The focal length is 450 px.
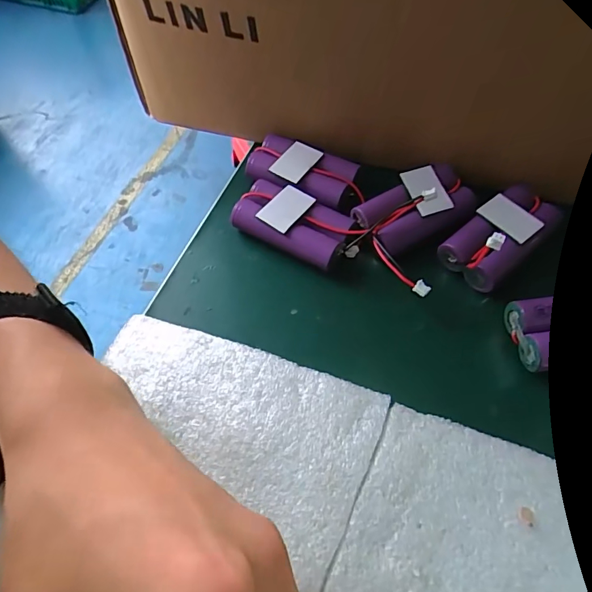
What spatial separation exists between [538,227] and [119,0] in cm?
26.5

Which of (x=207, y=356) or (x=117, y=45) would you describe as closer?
(x=207, y=356)

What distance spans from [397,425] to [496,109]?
0.985 feet

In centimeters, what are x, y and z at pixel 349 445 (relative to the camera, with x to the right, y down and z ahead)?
(2.3, 6.4, 19.2)

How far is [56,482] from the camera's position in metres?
0.130

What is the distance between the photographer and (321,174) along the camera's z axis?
0.890 feet

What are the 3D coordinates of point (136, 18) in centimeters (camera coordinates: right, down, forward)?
(-9.1, -15.8, 25.6)

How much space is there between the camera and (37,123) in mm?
1427

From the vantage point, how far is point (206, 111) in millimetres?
301

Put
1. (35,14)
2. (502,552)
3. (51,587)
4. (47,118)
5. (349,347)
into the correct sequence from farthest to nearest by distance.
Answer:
(35,14) → (47,118) → (349,347) → (502,552) → (51,587)

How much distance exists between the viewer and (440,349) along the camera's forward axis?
0.229 meters

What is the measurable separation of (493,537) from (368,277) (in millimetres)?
138

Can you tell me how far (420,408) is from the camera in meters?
0.203

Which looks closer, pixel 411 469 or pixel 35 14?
pixel 411 469

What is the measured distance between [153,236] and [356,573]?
1141 mm

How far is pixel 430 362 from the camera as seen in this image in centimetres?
22.4

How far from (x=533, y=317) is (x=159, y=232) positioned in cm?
111.6

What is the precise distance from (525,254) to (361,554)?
0.559 ft

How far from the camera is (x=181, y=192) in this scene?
1271mm

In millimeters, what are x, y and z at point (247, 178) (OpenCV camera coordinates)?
(-30, -74, 281)

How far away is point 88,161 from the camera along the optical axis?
1.331 metres

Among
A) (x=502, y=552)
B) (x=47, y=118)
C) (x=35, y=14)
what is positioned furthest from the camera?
(x=35, y=14)

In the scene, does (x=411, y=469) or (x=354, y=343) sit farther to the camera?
(x=354, y=343)
